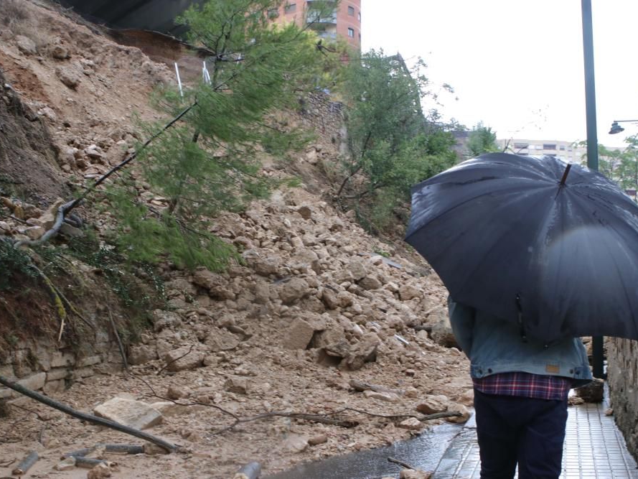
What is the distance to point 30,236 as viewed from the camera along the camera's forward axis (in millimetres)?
7613

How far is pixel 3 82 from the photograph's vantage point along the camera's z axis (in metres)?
10.1

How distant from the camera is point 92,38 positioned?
1704 cm

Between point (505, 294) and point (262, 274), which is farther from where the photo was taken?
point (262, 274)

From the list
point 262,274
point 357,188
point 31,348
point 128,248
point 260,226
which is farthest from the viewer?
point 357,188

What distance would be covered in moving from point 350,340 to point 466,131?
22.7 m

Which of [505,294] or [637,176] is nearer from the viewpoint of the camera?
[505,294]

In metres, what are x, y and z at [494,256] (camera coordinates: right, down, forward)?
(0.62, 0.06, 2.40)

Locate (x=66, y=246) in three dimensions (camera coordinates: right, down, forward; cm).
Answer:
(-307, 9, 829)

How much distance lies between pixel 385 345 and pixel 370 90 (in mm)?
13262

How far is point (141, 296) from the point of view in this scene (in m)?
8.59

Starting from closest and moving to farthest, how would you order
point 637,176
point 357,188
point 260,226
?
point 260,226 < point 357,188 < point 637,176

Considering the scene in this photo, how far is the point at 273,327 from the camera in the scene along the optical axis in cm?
931

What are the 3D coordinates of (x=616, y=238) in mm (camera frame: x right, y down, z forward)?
(1048, -3, 2416)

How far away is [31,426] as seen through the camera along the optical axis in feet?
19.5

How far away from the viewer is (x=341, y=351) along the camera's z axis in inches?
351

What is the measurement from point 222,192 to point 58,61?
27.1 ft

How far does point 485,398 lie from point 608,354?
5.61 metres

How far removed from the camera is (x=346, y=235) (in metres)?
15.9

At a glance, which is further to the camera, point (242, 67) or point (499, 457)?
point (242, 67)

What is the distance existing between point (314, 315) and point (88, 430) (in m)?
4.11

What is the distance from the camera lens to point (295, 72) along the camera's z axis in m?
9.47

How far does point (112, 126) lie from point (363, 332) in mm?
7017
